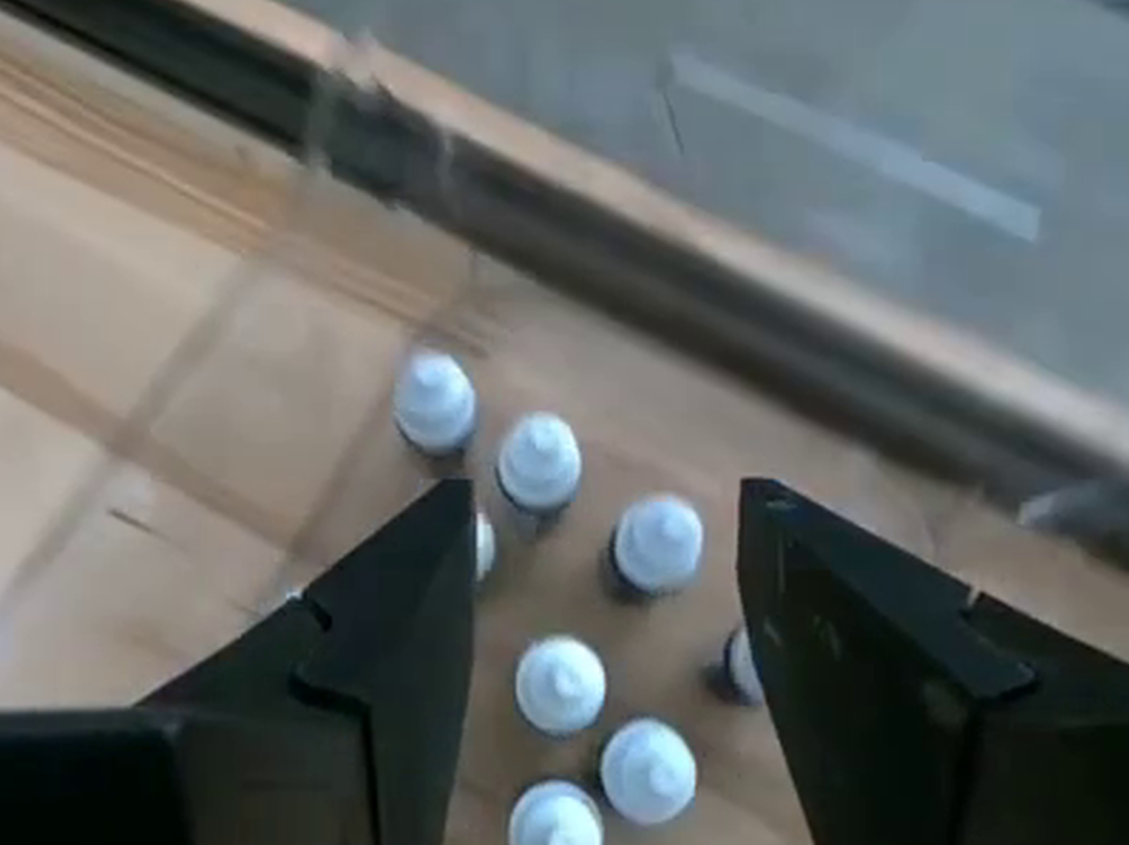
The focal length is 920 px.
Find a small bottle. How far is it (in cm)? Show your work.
Position in the image: (560, 681)
Endpoints: (561, 636), (561, 735)
Size in the image = 735 - 636 = 99 px
True size ≈ 1.9 cm
Distance from the camera = focal length * true size / size in the image = 920 * 1.9 / 99 = 17.7 cm
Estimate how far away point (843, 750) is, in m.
0.077
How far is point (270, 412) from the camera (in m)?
0.234
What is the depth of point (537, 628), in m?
0.219
